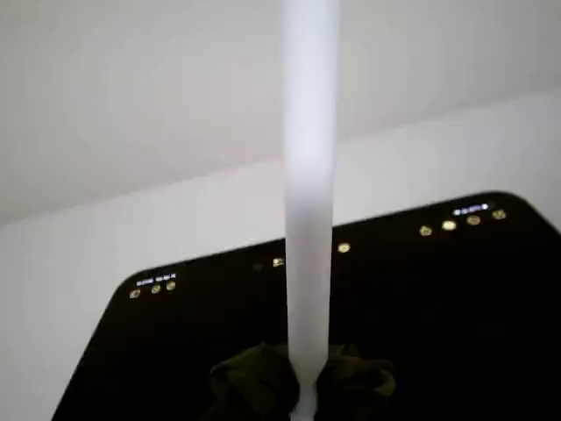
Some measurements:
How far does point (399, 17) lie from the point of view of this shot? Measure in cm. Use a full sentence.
Point (399, 17) appears at a camera distance of 23.4 centimeters.
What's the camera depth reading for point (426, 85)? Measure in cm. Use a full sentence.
The image puts point (426, 85) at a depth of 25.9 centimeters.
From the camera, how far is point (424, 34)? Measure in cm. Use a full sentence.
Point (424, 34) lies at roughly 23.9 centimeters from the camera.
